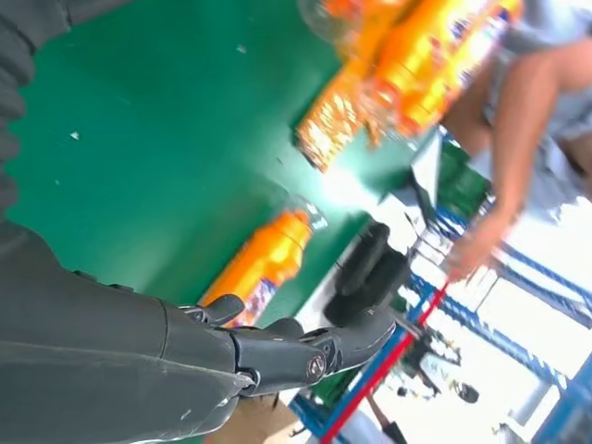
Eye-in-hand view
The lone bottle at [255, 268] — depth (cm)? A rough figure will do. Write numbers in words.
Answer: forty-nine centimetres
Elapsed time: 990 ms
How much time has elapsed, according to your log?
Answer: 990 ms
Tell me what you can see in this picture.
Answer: A black robotic hand reaches over a green surface with orange bottles and a shiny orange packet on it, while a person's arm and a blue frame appear blurred at the right.
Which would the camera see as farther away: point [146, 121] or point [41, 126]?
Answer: point [146, 121]
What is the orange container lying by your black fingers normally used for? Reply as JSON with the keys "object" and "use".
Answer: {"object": "bottle", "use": "holding liquid"}
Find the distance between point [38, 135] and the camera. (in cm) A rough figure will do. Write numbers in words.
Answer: twenty-six centimetres
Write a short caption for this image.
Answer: Robot hand near orange items on green
